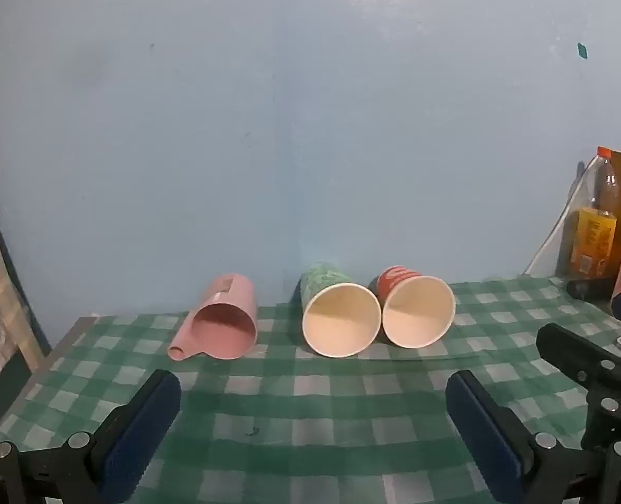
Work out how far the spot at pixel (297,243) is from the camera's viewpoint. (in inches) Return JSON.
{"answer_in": 16.9}

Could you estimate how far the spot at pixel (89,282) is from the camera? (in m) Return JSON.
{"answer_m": 0.412}

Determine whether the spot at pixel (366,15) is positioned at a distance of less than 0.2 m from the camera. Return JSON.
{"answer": false}

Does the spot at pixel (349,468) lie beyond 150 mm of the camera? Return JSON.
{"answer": true}

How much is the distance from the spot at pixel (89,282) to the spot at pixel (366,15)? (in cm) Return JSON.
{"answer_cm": 55.0}

